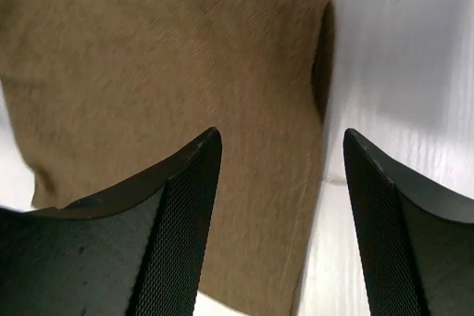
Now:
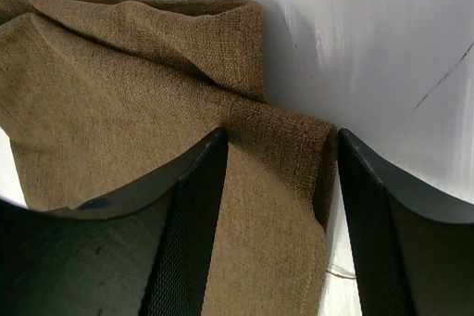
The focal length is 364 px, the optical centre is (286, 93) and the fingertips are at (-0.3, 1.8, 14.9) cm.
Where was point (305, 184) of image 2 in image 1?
[303, 68]
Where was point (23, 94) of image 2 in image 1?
[16, 20]
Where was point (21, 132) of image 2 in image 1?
[12, 64]
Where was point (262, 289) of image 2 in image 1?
[256, 207]
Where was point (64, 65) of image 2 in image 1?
out of view
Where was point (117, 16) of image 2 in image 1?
out of view
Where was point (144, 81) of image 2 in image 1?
out of view
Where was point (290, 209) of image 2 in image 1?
[286, 112]
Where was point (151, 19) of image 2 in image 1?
out of view
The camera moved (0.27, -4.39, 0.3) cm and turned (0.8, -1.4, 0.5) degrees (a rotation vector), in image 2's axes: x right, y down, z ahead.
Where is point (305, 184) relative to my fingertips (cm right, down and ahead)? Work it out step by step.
Same point in image 1: (303, 68)
Lens distortion: small
Corrected for the turn = (303, 68) rotated by (-0.8, 1.4, -0.5) degrees = (312, 73)
Disparity in y = 73 - 184 = -111 px
Pixels from centre = 73 - 93 = -20 px
Depth = (focal length · move down - pixels from centre · move ahead) / disparity = (364 · (-4.39) - (-20) · 0.3) / (-111) = (-1597.96 - (-6)) / (-111) = -1591.96 / (-111) = 14.3 cm
Right of the camera = (x - centre x) · depth / focal length = (305 - 286) · 14.3 / 364 = 0.7 cm
Down from the camera = (y - centre y) · depth / focal length = (184 - 93) · 14.3 / 364 = 3.6 cm
From the fingertips = (right, down, depth) - fingertips = (0.7, 3.6, 14.3) - (-0.3, 1.8, 14.9) = (1.0, 1.8, -0.6) cm
Would closing now pinch that exact spot? yes
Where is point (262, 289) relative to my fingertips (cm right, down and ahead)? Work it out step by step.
Same point in image 1: (256, 207)
Lens distortion: small
Corrected for the turn = (256, 207) rotated by (-0.8, 1.4, -0.5) degrees = (266, 213)
Disparity in y = 213 - 289 = -76 px
Pixels from centre = 213 - 93 = 120 px
Depth = (focal length · move down - pixels from centre · move ahead) / disparity = (364 · (-4.39) - 120 · 0.3) / (-76) = (-1597.96 - 36) / (-76) = -1633.96 / (-76) = 21.5 cm
Right of the camera ≈ -1.5 cm
Down from the camera ≈ 11.7 cm
From the fingertips = (right, down, depth) - fingertips = (-1.5, 11.7, 21.5) - (-0.3, 1.8, 14.9) = (-1.2, 9.9, 6.6) cm
Would closing now pinch that exact spot? no
